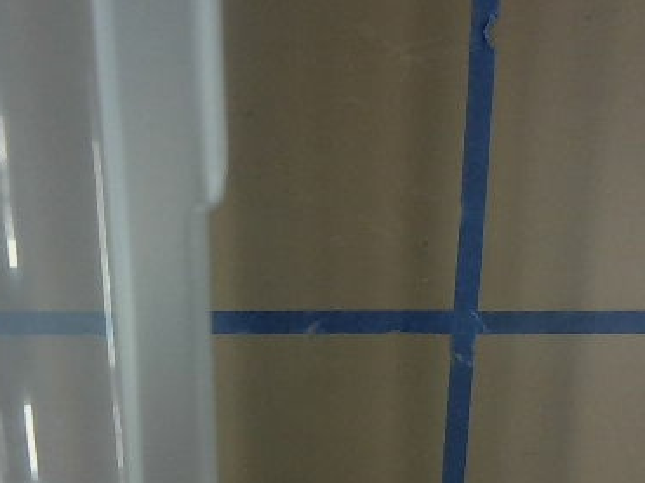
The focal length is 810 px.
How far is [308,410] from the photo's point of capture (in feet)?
1.103

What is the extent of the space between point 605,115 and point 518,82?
0.037m

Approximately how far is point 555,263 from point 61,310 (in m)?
0.198

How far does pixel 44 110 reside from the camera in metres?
0.300

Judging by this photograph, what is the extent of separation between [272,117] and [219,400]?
0.118 meters

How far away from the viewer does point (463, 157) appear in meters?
0.313

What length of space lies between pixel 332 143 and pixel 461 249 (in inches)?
2.63

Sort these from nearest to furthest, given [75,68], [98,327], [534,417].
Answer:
[75,68] → [98,327] → [534,417]

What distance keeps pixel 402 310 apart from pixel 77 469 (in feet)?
0.500

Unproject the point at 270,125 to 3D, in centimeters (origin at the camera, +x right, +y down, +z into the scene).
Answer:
(-2.0, -4.3, 30.6)

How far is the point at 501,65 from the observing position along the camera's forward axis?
306 mm

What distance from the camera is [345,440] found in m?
0.340

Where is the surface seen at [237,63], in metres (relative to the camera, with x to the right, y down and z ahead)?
(-0.031, -0.065, 0.300)

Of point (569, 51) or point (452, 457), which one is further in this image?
point (452, 457)

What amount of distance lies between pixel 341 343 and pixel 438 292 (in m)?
0.045

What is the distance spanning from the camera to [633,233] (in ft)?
1.066

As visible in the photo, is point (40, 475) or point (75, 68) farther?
point (40, 475)

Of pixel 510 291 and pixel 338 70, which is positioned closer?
pixel 338 70

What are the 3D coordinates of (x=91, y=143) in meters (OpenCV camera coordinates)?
(-0.086, -0.037, 0.304)

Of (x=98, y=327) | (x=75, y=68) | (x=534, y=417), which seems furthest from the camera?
(x=534, y=417)

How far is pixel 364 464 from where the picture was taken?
0.344m

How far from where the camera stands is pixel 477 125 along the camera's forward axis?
1.019 ft

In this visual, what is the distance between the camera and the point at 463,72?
0.306 metres
